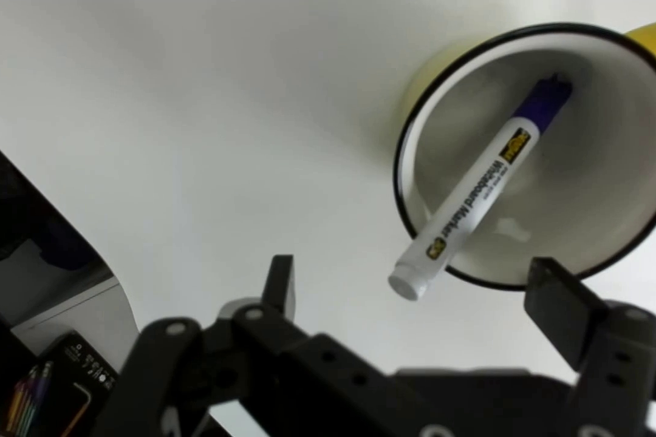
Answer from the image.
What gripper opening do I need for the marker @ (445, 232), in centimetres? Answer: 1.6 centimetres
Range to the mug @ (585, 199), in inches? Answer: 7.4 inches
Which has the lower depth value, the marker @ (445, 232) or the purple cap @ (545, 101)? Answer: The marker
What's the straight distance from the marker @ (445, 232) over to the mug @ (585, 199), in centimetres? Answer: 6.7 centimetres
